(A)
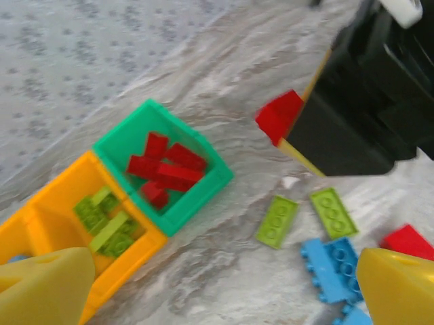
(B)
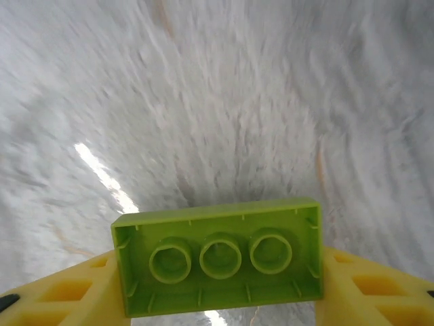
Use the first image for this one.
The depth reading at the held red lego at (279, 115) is 182 mm.
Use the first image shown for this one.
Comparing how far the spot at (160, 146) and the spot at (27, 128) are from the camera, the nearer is the spot at (160, 146).
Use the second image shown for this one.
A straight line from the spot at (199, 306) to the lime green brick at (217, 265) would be 13 mm long.
